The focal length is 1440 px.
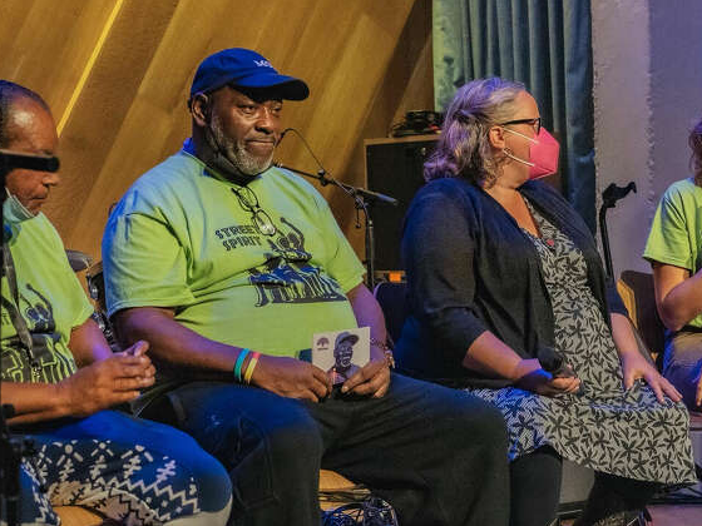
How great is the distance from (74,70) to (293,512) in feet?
8.51

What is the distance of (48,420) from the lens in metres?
2.67

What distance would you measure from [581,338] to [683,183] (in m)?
0.78

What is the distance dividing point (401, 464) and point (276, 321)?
0.39 meters

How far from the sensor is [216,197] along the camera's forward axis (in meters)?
3.09

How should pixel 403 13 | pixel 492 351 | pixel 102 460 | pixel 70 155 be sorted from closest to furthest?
pixel 102 460 < pixel 492 351 < pixel 70 155 < pixel 403 13

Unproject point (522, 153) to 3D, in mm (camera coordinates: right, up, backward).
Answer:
(410, 263, -3423)

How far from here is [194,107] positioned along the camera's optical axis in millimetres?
3131

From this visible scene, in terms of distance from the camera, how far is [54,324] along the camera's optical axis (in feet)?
9.24

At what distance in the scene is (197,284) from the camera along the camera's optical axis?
119 inches

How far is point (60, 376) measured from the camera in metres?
2.77

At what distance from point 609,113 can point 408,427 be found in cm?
255

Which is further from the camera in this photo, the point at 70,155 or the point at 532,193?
the point at 70,155

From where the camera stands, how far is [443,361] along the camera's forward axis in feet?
10.9

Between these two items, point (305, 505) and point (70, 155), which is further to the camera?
point (70, 155)

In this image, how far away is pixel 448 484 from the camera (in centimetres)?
292

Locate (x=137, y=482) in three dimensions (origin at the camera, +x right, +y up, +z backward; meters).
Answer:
(-0.38, -0.39, -2.59)

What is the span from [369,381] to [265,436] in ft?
1.09

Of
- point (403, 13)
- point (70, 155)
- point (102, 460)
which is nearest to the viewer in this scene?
point (102, 460)

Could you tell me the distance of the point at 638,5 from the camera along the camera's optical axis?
5.12 m

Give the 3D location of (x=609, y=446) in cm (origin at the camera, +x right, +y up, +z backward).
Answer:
(56, -39, -308)

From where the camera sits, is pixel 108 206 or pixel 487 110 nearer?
pixel 487 110

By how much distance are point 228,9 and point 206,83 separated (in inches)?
87.1
